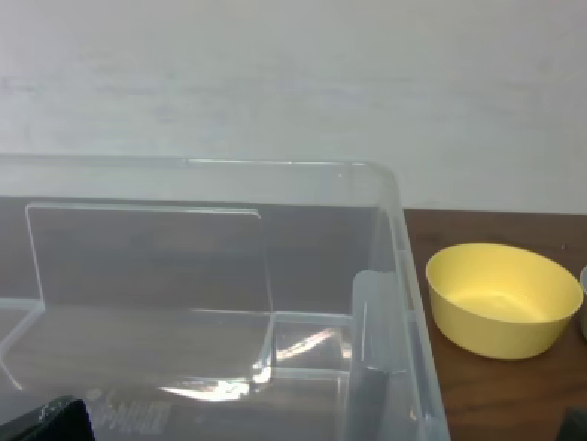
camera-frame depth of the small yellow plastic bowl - 17.5 in
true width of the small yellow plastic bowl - 4.6 in
